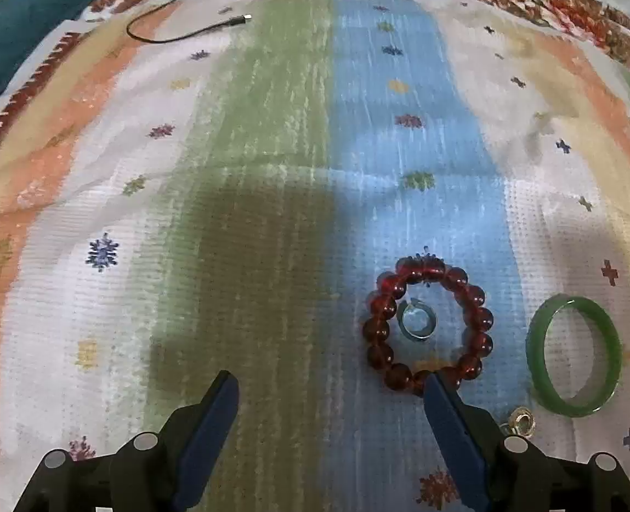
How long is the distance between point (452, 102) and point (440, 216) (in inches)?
4.99

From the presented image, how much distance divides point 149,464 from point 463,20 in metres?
0.52

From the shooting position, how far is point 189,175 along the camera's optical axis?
20.3 centimetres

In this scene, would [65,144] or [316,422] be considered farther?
[65,144]

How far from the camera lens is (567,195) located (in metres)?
0.20

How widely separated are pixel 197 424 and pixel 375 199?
0.16m

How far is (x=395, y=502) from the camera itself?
12.0 centimetres

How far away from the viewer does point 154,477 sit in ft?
0.20

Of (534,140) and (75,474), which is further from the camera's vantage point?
(534,140)

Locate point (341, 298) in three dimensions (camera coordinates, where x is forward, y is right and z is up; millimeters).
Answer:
(169, 14, -21)

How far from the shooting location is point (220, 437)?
0.09m

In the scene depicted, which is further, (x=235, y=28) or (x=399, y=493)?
(x=235, y=28)

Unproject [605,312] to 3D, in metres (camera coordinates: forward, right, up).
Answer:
(0.155, 0.187, -0.030)

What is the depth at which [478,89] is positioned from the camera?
0.852 feet

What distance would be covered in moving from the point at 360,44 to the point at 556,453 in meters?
0.37

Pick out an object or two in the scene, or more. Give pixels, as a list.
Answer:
- small pale blue ring (415,319)
- green bangle (537,359)
- red bead bracelet (382,330)
- black cable (236,21)
- small gold ring (522,421)

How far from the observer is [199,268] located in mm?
172

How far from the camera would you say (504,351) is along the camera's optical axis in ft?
0.50
